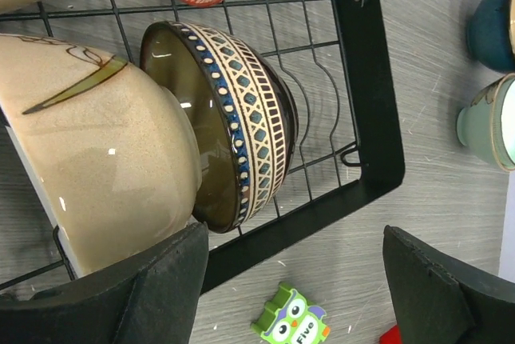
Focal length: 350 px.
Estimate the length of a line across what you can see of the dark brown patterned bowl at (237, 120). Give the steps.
True size ≈ 8.9 cm
Edges: (196, 25), (262, 208)
Apparent size = √((262 - 196)² + (208 - 25)²) = 195 px
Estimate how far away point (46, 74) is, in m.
0.11
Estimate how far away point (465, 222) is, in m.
0.50
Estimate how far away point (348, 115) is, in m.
0.32
